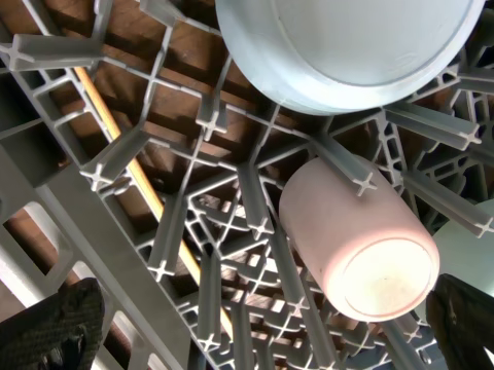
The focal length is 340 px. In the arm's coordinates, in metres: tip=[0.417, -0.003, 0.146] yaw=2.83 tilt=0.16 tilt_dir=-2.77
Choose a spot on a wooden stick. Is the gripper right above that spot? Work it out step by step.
Wooden stick: at (152, 199)
Going straight down, the gripper lands at: (236, 173)
Gap right in the picture ≈ -0.056 m
Gap up in the picture ≈ -0.020 m
Picture right, in the arm's axes = (cos(yaw), sin(yaw)) = (cos(2.83), sin(2.83)) = (-0.952, 0.307)
Picture up, in the arm's axes = (-sin(yaw), cos(yaw)) = (-0.307, -0.952)
Move = gap right · picture right + gap up · picture up = -0.056 · (-0.952, 0.307) + (-0.020) · (-0.307, -0.952) = (0.059, 0.002) m
Goal = tip + move = (0.417, -0.003) + (0.059, 0.002) = (0.476, -0.001) m
Length of the move = √(0.059² + 0.002²) = 0.059 m
Lined up (within 0.02 m)? 0.059 ≥ 0.02, so no
